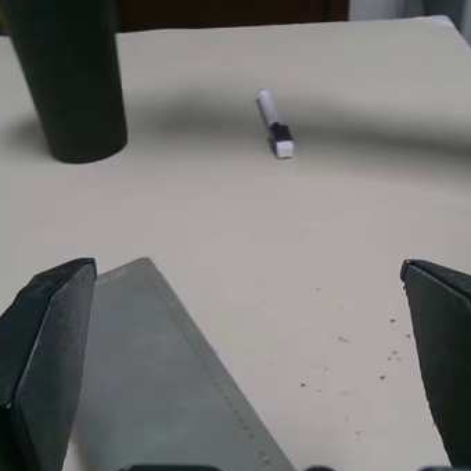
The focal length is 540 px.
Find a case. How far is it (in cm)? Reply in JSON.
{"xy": [168, 376], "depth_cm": 19.8}
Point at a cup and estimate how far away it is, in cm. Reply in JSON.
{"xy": [65, 71], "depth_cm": 36.1}
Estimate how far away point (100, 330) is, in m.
0.219
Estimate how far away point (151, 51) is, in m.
0.621
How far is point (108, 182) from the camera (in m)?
0.380
